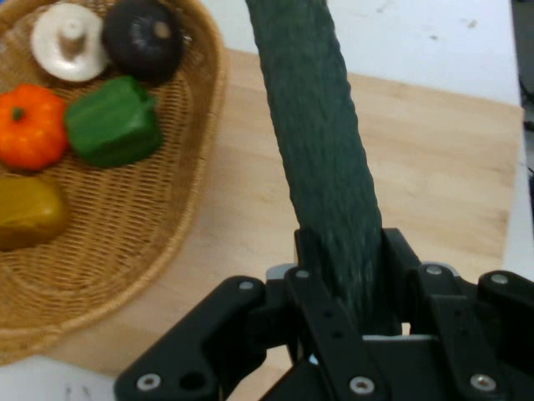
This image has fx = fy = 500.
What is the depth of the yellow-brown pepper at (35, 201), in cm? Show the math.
Real span ~ 6.4 cm
Opposite edges: (35, 176), (35, 245)
Span in pixels = 245 - 176 = 69 px
Depth = focal length * real span / span in pixels = 500 * 6.4 / 69 = 46.4 cm
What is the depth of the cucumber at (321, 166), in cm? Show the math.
Real span ~ 3.2 cm
Opposite edges: (285, 175), (366, 156)
Span in pixels = sqrt((366 - 285)**2 + (175 - 156)**2) = 83 px
Depth = focal length * real span / span in pixels = 500 * 3.2 / 83 = 19.3 cm
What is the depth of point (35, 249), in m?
0.48
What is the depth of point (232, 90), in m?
0.54
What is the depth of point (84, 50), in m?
0.52
